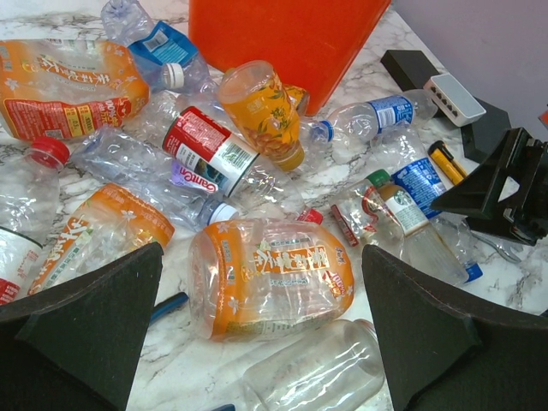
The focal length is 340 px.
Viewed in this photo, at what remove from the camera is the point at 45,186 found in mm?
307

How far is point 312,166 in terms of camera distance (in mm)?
450

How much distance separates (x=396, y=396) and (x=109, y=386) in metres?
0.092

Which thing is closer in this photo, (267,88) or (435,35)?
(267,88)

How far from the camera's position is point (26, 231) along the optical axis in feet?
0.894

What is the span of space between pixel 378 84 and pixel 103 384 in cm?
64.9

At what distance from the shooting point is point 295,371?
0.327 m

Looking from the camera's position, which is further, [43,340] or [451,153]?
[451,153]

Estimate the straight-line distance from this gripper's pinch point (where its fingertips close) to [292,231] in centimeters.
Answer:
18.4

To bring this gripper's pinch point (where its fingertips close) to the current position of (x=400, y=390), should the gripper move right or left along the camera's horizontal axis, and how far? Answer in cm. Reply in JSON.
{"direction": "right", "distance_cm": 4.6}

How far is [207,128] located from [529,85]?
65.1 centimetres

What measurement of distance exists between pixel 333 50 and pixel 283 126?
6.01 inches

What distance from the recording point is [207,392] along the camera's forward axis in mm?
296

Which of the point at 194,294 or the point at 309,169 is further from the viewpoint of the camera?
the point at 309,169

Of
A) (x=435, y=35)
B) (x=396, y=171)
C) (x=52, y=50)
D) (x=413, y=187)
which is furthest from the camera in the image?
(x=435, y=35)

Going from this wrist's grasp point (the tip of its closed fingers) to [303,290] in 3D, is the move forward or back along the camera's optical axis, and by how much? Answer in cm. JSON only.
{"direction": "forward", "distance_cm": 15.3}

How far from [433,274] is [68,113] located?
1.464ft

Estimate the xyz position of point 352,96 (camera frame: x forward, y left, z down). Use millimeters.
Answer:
(581, -131, -197)

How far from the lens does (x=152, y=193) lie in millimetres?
373

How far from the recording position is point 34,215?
0.933ft

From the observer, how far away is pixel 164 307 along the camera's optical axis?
30.5 centimetres

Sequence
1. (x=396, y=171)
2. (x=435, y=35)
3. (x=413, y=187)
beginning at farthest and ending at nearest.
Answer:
(x=435, y=35), (x=396, y=171), (x=413, y=187)

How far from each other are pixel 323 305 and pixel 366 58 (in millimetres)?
544

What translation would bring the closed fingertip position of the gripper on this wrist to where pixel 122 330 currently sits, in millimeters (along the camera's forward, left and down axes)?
(-38, 45, 21)

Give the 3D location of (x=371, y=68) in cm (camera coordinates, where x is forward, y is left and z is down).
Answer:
(64.5, -18.2, -27.2)

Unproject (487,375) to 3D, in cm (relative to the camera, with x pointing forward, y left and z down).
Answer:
(6.2, -4.0, 3.1)

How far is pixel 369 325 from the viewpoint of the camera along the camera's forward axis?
0.341 meters
